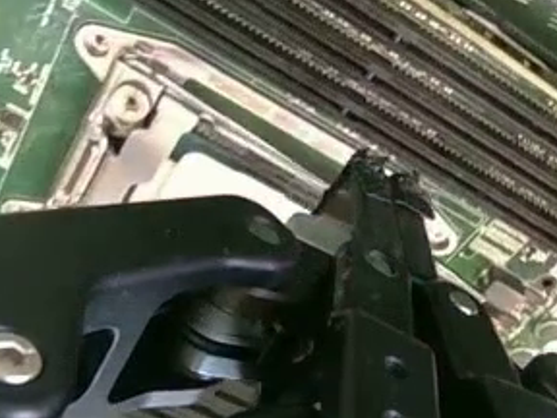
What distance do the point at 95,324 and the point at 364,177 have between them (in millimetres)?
73

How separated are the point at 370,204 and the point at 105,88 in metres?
0.07

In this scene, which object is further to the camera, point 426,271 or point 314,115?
point 314,115

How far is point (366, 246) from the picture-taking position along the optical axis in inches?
4.79

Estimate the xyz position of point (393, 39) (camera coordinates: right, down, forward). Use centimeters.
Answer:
(2.4, -3.5, 16.1)

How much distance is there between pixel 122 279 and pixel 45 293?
0.034ft

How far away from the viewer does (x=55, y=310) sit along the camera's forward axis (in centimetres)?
7.9

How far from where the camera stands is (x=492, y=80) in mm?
165

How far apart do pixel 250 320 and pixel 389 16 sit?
0.261 feet

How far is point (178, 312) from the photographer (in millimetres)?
107

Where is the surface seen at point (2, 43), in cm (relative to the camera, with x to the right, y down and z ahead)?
(-6.1, -3.7, 17.7)

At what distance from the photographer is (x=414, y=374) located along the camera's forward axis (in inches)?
3.56

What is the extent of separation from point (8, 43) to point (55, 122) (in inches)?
0.82

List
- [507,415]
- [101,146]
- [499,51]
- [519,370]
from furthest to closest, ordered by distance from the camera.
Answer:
[101,146], [499,51], [519,370], [507,415]

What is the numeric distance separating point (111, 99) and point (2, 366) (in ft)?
0.37

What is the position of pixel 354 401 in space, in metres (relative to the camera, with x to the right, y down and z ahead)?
(0.008, 0.020, 0.080)

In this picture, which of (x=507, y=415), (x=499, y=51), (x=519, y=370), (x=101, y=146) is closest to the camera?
(x=507, y=415)

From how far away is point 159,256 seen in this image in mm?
95

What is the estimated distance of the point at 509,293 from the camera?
0.19 metres

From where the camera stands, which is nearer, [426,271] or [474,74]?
[426,271]

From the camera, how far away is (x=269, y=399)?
0.348 ft

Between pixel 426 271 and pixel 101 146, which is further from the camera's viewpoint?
pixel 101 146

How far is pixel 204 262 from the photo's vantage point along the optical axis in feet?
0.32
